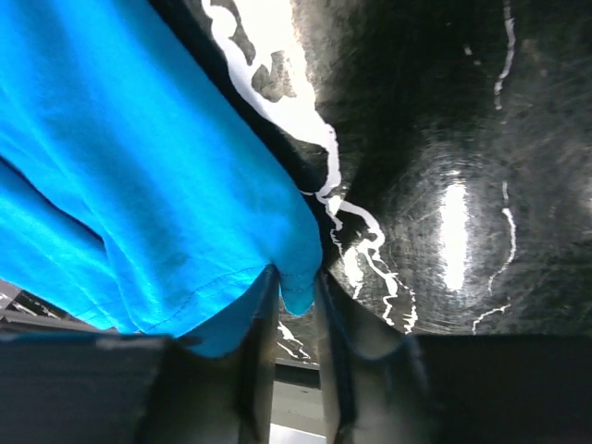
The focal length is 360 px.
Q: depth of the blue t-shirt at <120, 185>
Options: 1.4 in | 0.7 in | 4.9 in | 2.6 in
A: 4.9 in
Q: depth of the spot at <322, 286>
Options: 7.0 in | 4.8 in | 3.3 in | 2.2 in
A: 4.8 in
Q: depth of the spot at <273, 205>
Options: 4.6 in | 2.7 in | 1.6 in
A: 4.6 in
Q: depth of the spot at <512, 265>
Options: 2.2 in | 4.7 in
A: 4.7 in
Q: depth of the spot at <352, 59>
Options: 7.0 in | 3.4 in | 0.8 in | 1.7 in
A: 3.4 in
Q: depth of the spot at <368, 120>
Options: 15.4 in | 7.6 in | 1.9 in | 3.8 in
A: 3.8 in
